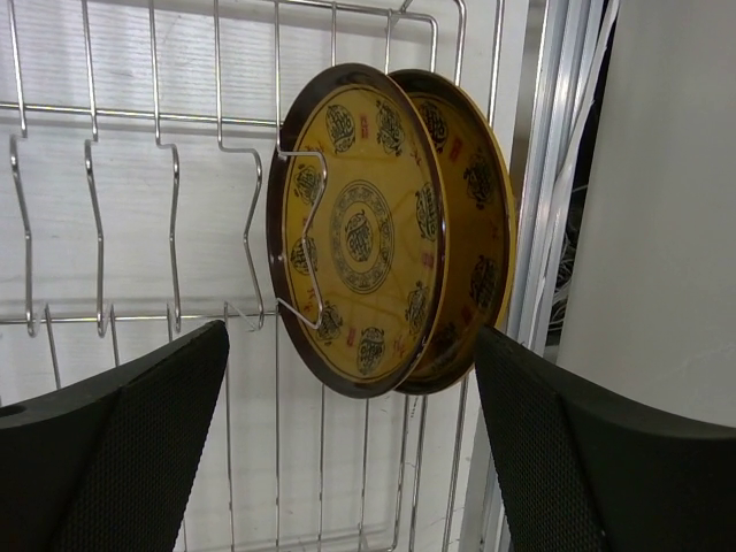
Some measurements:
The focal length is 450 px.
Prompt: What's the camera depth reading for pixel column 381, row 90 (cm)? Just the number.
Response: 18.3

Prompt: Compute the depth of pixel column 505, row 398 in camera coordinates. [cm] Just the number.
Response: 11.5

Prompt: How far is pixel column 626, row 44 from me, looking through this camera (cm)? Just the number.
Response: 34.4

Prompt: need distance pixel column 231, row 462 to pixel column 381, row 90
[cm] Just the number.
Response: 26.7

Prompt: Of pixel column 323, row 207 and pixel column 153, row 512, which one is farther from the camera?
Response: pixel column 323, row 207

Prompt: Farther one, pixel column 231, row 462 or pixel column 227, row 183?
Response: pixel column 231, row 462

